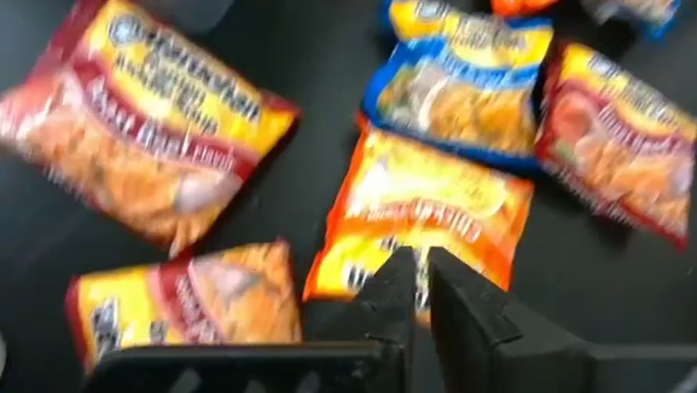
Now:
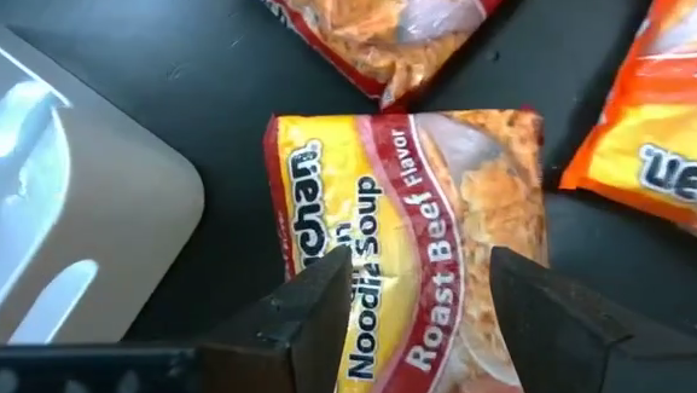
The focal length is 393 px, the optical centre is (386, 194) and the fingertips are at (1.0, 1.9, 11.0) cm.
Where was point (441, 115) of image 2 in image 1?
[213, 261]
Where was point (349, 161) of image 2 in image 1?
[141, 309]
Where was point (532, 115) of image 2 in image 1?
[281, 246]
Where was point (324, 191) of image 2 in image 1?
[121, 335]
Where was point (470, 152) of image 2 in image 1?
[236, 286]
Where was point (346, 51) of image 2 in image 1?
[135, 223]
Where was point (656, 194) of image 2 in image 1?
[354, 291]
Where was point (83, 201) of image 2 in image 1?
out of view
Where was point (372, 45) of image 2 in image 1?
[155, 218]
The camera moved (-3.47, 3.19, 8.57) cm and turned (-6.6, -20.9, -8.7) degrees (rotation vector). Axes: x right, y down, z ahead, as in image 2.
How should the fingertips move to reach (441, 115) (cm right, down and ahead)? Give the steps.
Same point in image 1: (213, 261)
Lens distortion: small
Without the rotation = (213, 261) rotated by (6.6, 20.9, 8.7) degrees = (363, 197)
Parallax in y = 197 - 115 = 82 px
Pixels from centre = 197 - 194 = 3 px
Depth = (focal length · move down - pixels from centre · move ahead) / parallax = (393 · 3.19 - 3 · 8.57) / 82 = (1253.67 - 25.71) / 82 = 1227.96 / 82 = 15.0 cm
Right of the camera = (x - centre x) · depth / focal length = (441 - 386) · 15.0 / 393 = 2.1 cm
Down from the camera = (y - centre y) · depth / focal length = (115 - 194) · 15.0 / 393 = -3.0 cm
From the fingertips = (right, down, depth) - fingertips = (2.1, -3.0, 15.0) - (1.0, 1.9, 11.0) = (1.1, -4.9, 4.0) cm
Between the fingers? no
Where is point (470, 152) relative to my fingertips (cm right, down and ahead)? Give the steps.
Same point in image 1: (236, 286)
Lens distortion: small
Without the rotation = (236, 286) rotated by (6.6, 20.9, 8.7) degrees = (379, 223)
Parallax in x = 379 - 470 = -91 px
Pixels from centre = 379 - 386 = -7 px
Depth = (focal length · move right - pixels from centre · move ahead) / parallax = (393 · (-3.47) - (-7) · 8.57) / (-91) = (-1363.71 - (-59.99)) / (-91) = -1303.72 / (-91) = 14.3 cm
Right of the camera = (x - centre x) · depth / focal length = (470 - 386) · 14.3 / 393 = 3.1 cm
Down from the camera = (y - centre y) · depth / focal length = (152 - 194) · 14.3 / 393 = -1.5 cm
From the fingertips = (right, down, depth) - fingertips = (3.1, -1.5, 14.3) - (1.0, 1.9, 11.0) = (2.1, -3.4, 3.3) cm
Between the fingers? no
